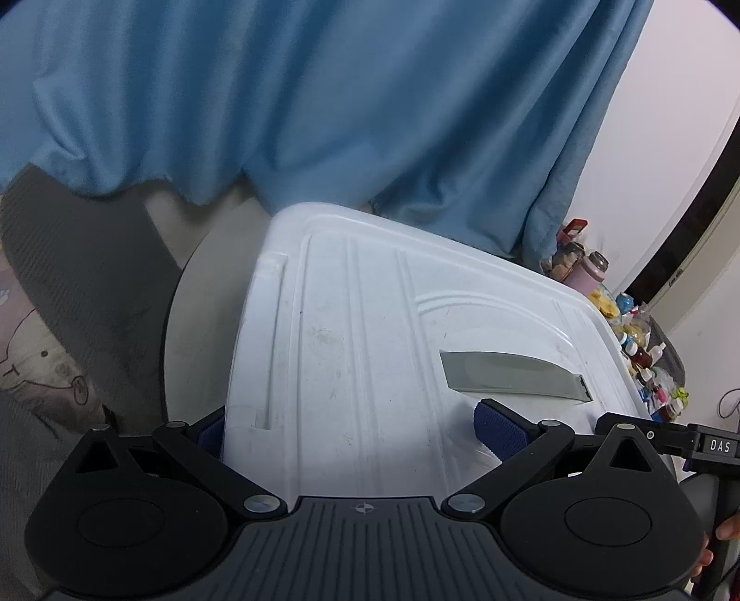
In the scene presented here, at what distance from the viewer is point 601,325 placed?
0.267 metres

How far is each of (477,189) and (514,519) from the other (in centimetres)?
85.7

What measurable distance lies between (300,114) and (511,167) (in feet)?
1.643

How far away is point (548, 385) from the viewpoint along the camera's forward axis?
18.8 cm

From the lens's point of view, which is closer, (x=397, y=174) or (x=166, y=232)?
(x=397, y=174)

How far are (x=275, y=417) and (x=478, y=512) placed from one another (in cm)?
7.7

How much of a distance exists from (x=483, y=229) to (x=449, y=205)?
17.9 centimetres

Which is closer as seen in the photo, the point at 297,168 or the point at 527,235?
the point at 297,168

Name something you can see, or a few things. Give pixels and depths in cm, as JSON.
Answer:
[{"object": "white lid", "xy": [370, 333], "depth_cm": 16.1}]

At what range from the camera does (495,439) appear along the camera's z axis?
120 mm

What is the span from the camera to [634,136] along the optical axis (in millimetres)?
676

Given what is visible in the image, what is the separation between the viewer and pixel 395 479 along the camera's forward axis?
114 millimetres

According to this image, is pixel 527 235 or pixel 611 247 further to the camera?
pixel 611 247

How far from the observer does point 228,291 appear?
0.488 meters

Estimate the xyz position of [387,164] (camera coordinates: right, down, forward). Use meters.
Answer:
(0.042, -0.299, 0.621)

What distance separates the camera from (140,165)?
59.9cm

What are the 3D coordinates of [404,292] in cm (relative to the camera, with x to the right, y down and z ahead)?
(2.1, -1.6, 19.3)

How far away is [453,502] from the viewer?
2.40 inches
